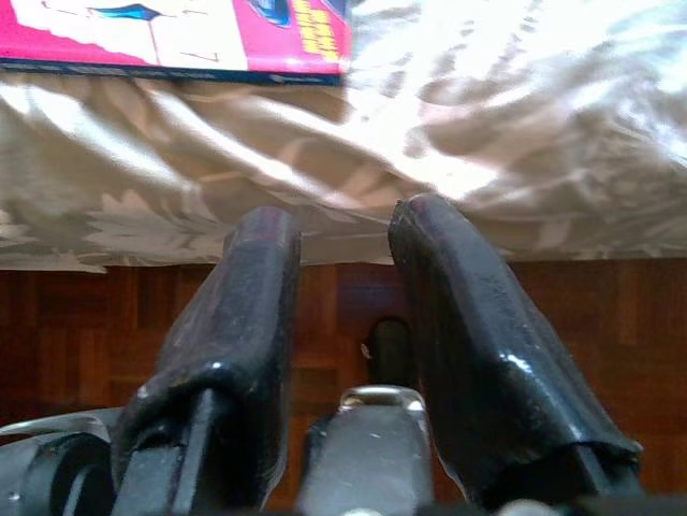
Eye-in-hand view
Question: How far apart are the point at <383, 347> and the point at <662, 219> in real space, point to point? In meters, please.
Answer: 0.450 meters.

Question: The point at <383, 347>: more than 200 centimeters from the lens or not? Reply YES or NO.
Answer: NO.

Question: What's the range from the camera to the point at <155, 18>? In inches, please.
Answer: 9.5 inches.

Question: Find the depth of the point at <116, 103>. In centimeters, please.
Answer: 25.5 centimeters.

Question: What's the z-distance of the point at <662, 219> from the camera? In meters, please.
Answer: 0.302 meters.

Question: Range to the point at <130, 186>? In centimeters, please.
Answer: 28.6 centimeters.

